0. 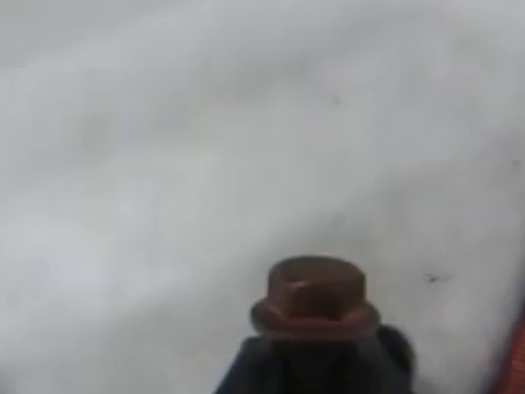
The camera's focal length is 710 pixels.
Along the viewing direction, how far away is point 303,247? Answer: Roughly 17.2 cm from the viewpoint.
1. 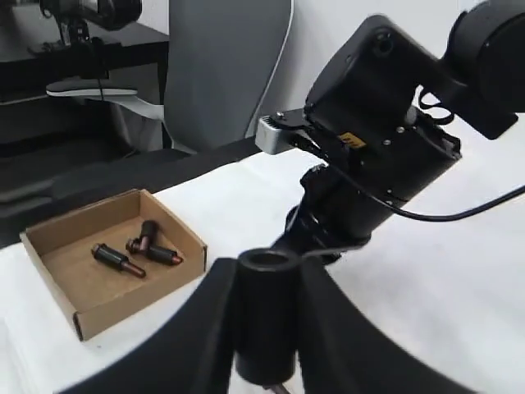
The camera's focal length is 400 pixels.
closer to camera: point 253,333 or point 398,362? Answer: Point 398,362 sits closer.
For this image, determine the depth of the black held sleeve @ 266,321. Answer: Somewhere near 10.2 cm.
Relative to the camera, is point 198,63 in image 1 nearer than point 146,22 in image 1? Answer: Yes
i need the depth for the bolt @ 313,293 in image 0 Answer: Approximately 10.4 cm.
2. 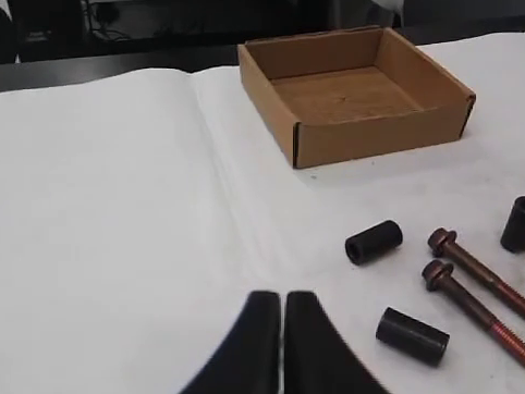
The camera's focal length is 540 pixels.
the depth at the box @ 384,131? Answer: It's roughly 40.0 cm from the lens.
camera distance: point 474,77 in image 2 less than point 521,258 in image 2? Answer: No
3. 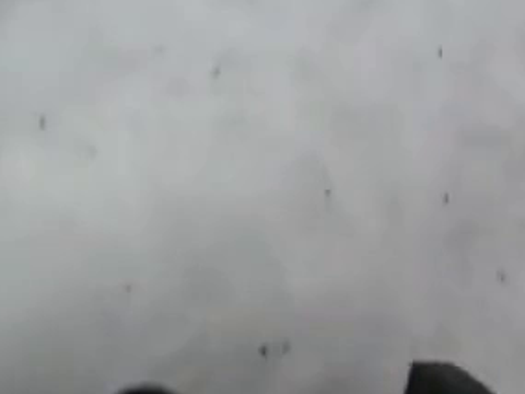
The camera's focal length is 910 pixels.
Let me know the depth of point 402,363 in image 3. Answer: I'd say 17.3 cm.
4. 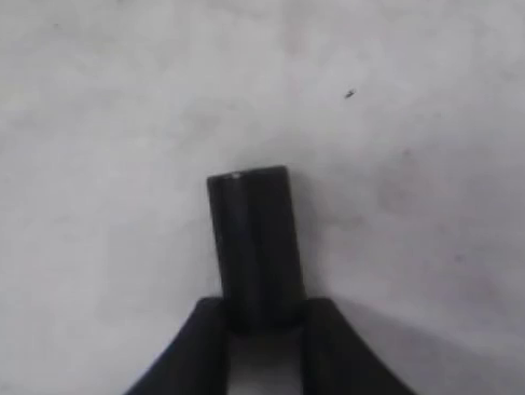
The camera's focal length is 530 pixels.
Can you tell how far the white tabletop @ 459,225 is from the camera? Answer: Depth: 11.3 cm.
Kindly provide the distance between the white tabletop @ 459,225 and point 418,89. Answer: 3.0 cm or so.
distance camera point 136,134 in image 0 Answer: 17.0 cm from the camera.
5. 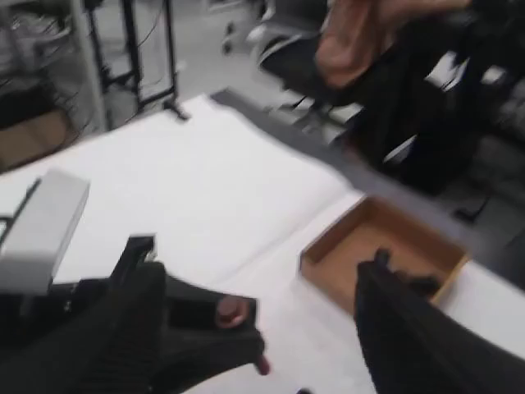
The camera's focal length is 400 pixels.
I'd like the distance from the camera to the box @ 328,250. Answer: Approximately 54.5 cm.
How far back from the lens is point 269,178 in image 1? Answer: It's 67.0 cm away.
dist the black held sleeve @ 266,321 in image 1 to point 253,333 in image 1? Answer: About 0.5 cm.
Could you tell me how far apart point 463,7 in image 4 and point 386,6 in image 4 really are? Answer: approx 1.6 cm
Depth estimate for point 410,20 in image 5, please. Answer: I'd estimate 126.4 cm.
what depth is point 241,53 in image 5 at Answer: Roughly 285.8 cm.
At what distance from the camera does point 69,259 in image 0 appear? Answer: It's 16.9 cm away.
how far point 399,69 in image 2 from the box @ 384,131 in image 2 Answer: Around 12.6 cm.
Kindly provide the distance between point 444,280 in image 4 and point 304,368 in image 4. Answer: approx 3.5 cm
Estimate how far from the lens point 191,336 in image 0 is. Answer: Maybe 17.0 cm.
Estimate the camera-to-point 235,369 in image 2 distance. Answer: Roughly 8.3 cm.
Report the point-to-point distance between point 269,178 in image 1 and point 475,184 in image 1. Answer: I get 34.7 cm.
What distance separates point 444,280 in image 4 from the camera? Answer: That's 11.4 cm.
